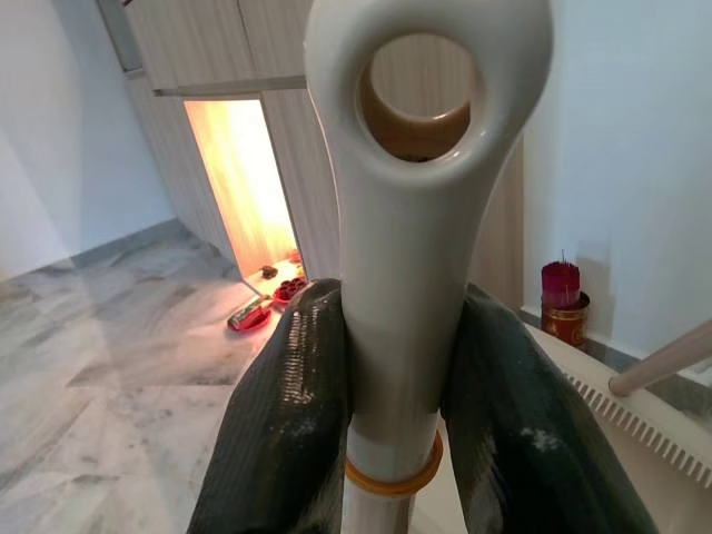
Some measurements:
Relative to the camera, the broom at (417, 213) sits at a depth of 6.1 centimetres.
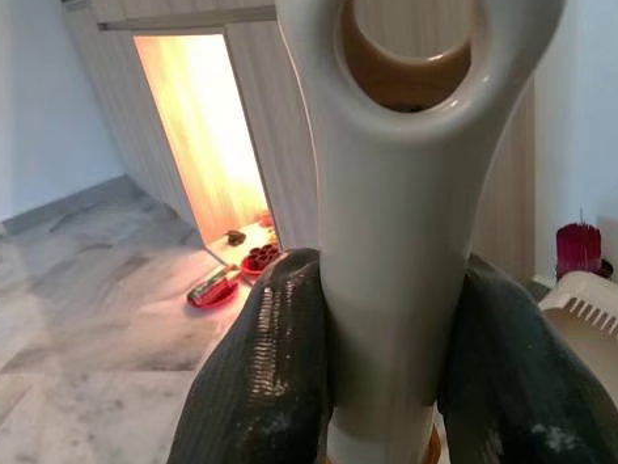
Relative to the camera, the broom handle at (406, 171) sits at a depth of 6.0 centimetres.
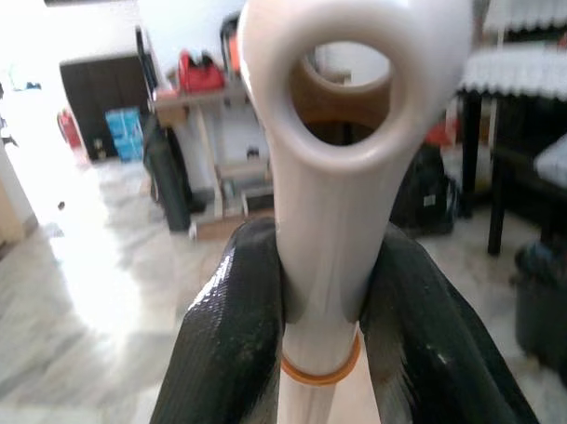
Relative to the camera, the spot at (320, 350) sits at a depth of 9.4 centimetres.
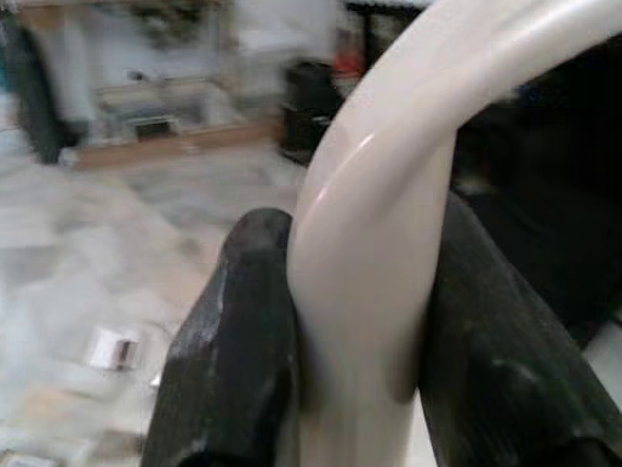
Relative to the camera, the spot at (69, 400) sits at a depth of 100.3 centimetres.
